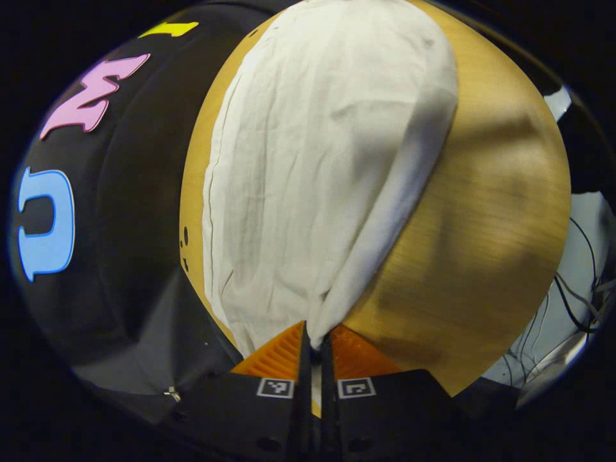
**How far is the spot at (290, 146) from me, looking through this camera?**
6.0 inches

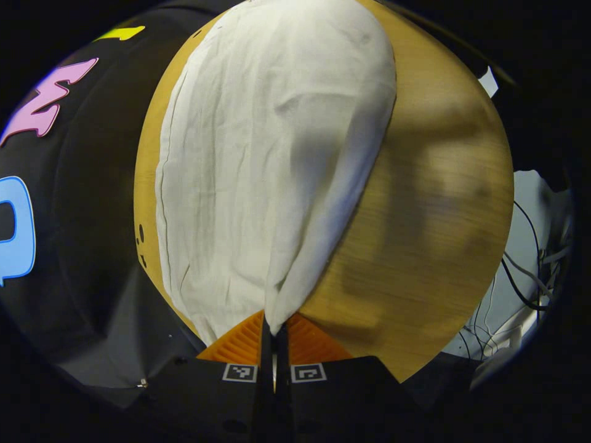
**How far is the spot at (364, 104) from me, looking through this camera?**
3.1 inches

